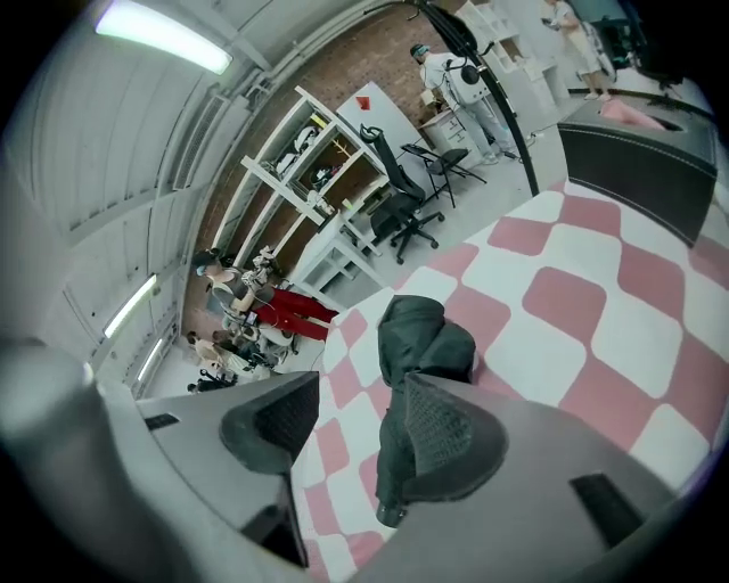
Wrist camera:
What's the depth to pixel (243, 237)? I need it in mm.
Approximately 2726 mm.
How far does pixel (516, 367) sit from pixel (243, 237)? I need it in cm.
It's about 366.0 cm.
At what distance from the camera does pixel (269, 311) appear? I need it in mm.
Its depth is about 1382 mm.
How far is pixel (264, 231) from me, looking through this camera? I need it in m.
About 2.713 m from the camera.
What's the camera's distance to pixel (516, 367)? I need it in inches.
5.1 in.
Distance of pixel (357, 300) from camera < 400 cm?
Yep
